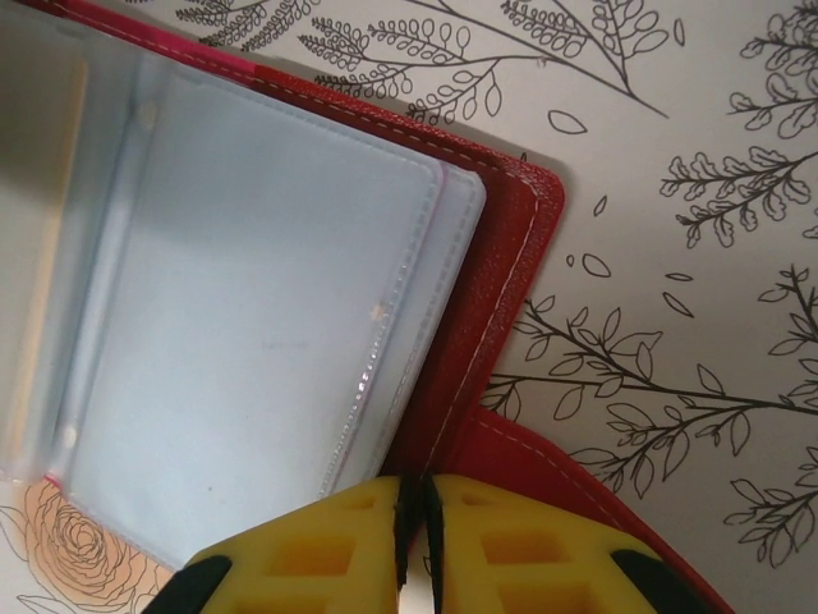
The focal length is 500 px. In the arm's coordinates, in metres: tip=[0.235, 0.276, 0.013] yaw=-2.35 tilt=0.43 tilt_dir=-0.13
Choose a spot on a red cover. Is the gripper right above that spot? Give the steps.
Red cover: pixel (447, 434)
Where the gripper would land: (419, 496)
Offset right in the picture ≈ 0.006 m
Offset up in the picture ≈ 0.013 m
Picture right, in the arm's axes = (cos(yaw), sin(yaw)) = (cos(-2.35), sin(-2.35)) = (-0.703, -0.711)
Picture up, in the arm's axes = (-sin(yaw), cos(yaw)) = (0.711, -0.703)
Move = offset right × picture right + offset up × picture up = 0.006 × (-0.703, -0.711) + 0.013 × (0.711, -0.703) = (0.005, -0.013) m
New position = tip + move = (0.235, 0.276) + (0.005, -0.013) = (0.240, 0.263) m
Length of the move = √(0.005² + (-0.013)²) = 0.014 m
Lined up (within 0.02 m)? 0.014 < 0.02, so yes
